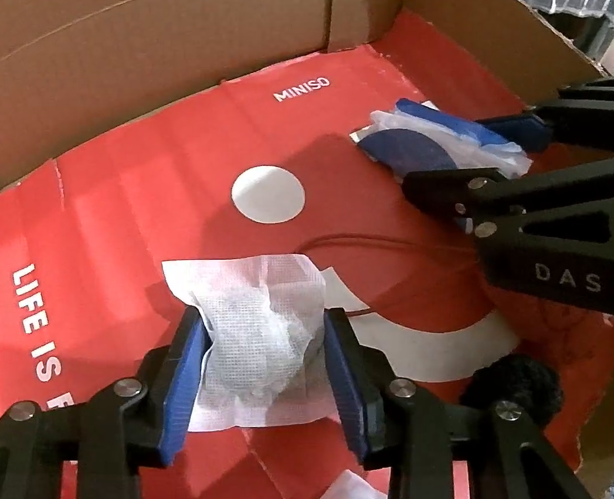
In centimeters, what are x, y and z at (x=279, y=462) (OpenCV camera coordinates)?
(-0.7, 7.4, 10.9)

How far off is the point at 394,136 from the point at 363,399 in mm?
125

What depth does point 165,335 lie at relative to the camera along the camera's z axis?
0.125 metres

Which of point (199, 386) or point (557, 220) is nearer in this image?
point (557, 220)

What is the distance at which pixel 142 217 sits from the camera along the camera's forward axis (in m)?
0.144

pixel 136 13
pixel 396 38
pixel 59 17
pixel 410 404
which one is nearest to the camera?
pixel 410 404

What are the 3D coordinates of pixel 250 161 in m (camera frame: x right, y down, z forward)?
(-0.026, -0.041, 0.163)

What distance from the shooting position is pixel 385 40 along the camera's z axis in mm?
215

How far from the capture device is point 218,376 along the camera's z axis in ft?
0.361

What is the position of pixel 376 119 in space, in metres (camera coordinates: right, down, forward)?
(0.036, -0.063, 0.168)

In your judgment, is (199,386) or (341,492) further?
(199,386)

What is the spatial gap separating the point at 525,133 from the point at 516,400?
0.110 m

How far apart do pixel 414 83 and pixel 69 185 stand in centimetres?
20.6

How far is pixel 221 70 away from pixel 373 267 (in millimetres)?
129

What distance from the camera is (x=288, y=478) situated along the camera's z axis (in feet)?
0.352

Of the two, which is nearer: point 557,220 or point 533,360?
point 557,220

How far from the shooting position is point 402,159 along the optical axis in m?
0.162

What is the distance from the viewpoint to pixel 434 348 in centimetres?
13.4

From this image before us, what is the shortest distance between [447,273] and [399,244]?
0.025 metres

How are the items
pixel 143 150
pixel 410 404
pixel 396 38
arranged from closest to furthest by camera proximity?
pixel 410 404 → pixel 143 150 → pixel 396 38

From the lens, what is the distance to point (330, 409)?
4.55 inches

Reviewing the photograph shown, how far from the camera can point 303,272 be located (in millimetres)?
123
